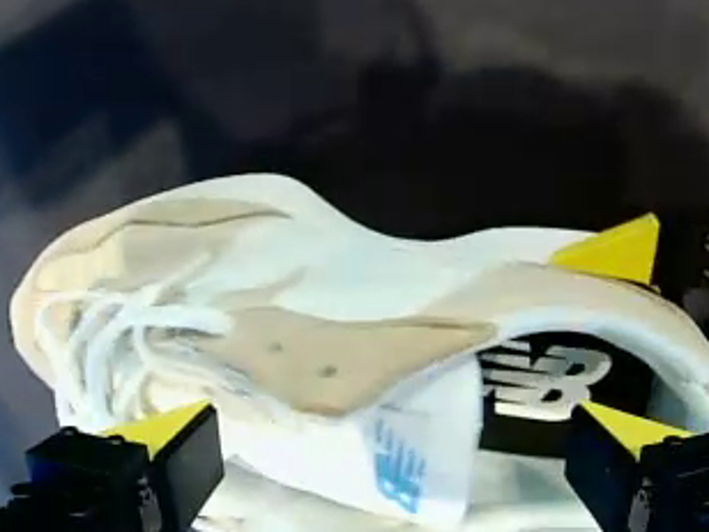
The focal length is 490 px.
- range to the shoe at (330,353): 10.9 centimetres
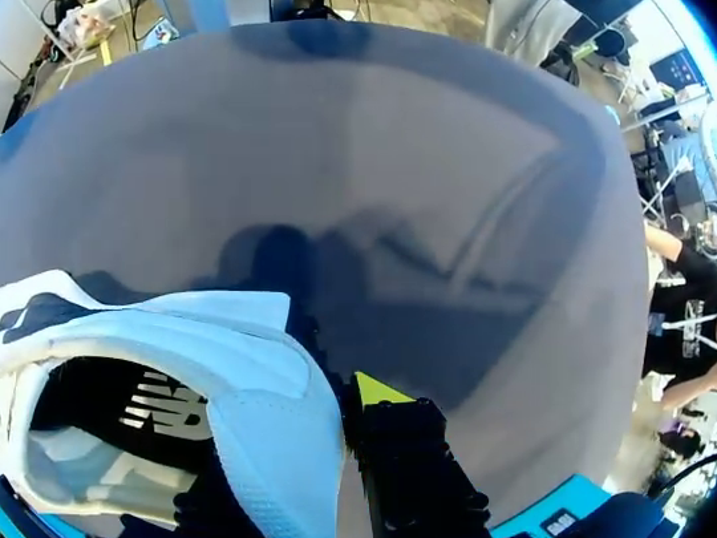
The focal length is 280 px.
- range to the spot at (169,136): 17.4 centimetres
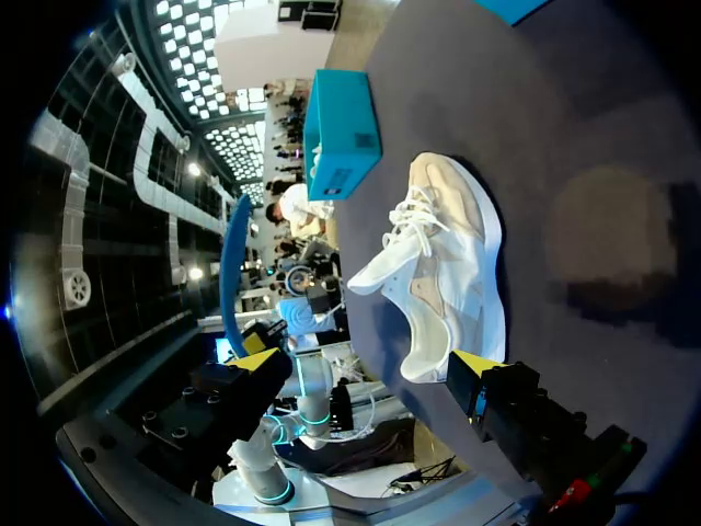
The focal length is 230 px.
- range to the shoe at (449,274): 21.7 centimetres
